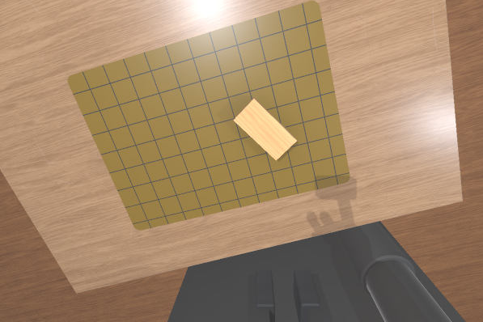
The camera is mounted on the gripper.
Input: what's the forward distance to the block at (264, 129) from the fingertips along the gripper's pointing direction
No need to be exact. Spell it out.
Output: twenty-five centimetres
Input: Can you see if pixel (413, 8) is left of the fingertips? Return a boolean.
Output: false
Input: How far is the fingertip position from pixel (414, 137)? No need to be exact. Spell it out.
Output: thirty-five centimetres
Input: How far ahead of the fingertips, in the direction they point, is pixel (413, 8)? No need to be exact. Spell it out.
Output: twenty-seven centimetres
